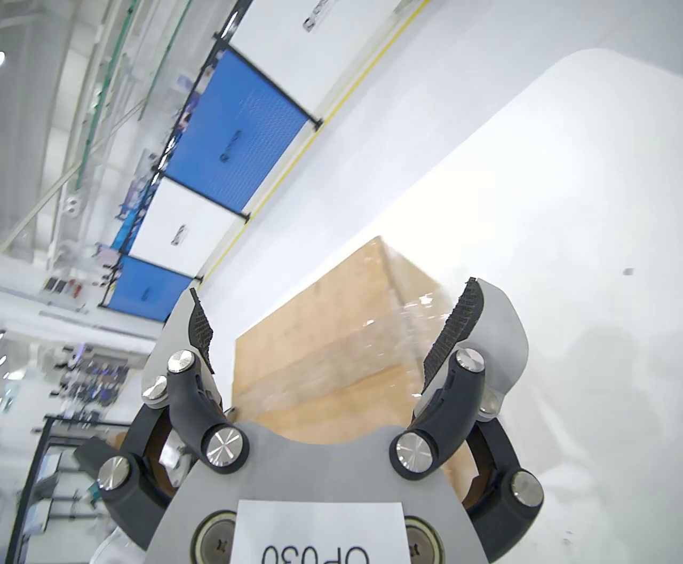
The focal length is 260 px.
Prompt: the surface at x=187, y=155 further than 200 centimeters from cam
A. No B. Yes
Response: B.

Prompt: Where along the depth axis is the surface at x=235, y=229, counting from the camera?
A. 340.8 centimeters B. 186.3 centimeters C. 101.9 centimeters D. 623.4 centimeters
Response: A.

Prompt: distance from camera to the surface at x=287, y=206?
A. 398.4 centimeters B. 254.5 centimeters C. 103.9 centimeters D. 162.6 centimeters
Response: B.

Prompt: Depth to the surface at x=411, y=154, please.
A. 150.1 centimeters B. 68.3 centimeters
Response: A.

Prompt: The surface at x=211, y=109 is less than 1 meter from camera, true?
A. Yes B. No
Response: B.

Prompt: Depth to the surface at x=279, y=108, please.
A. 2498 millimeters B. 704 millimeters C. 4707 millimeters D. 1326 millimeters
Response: A.

